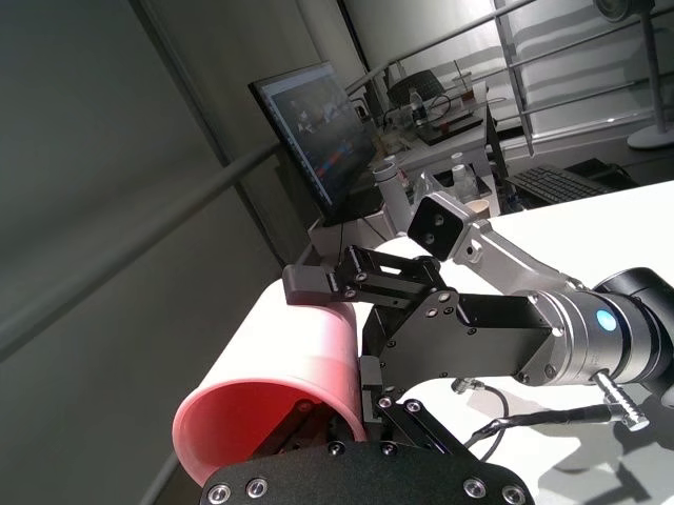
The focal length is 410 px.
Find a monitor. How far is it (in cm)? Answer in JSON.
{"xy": [317, 126], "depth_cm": 115.4}
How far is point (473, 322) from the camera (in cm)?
21.2
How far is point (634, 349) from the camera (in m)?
0.24
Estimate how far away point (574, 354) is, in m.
0.22
